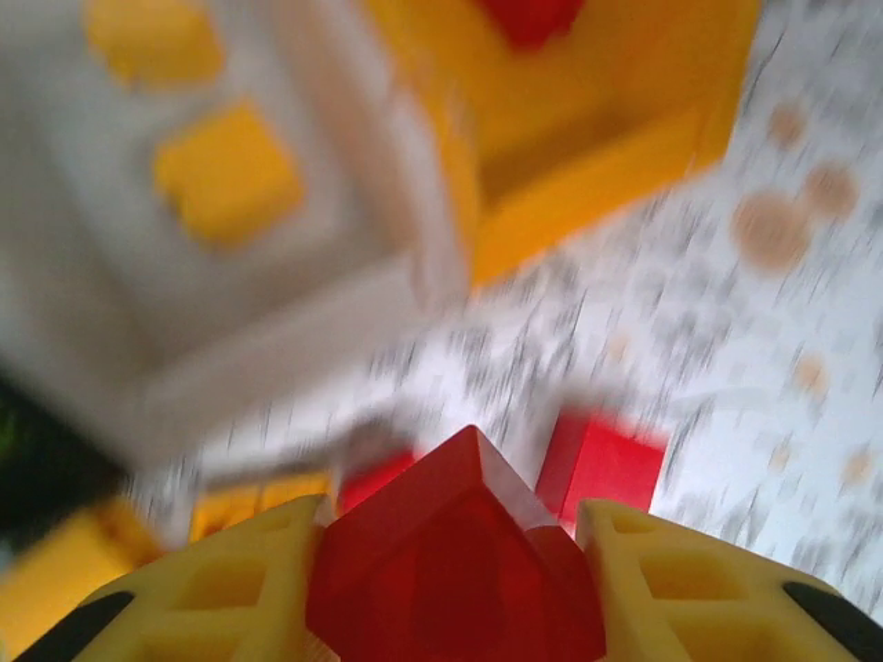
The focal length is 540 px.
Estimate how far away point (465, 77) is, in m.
0.229
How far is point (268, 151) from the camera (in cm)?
18.2
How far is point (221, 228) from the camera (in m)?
0.185
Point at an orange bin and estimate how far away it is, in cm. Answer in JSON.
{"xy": [562, 131], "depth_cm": 23.4}
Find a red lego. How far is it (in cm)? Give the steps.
Location: (451, 566)
Opposite edges: (320, 544), (574, 544)
Span in the image = 574 − 320 = 254 px
True span ≈ 3.6 cm
Distance = focal length × true span / span in the image = 540 × 3.6 / 254 = 7.7 cm
